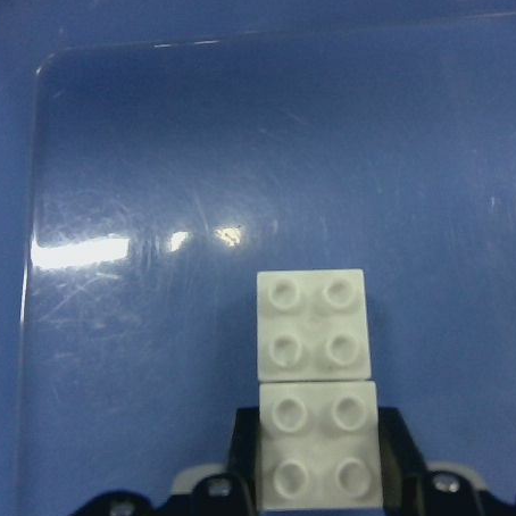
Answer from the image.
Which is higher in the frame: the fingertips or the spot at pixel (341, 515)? the fingertips
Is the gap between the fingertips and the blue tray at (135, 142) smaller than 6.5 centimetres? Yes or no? no
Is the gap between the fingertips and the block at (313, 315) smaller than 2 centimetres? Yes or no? no
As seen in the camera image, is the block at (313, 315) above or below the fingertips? above
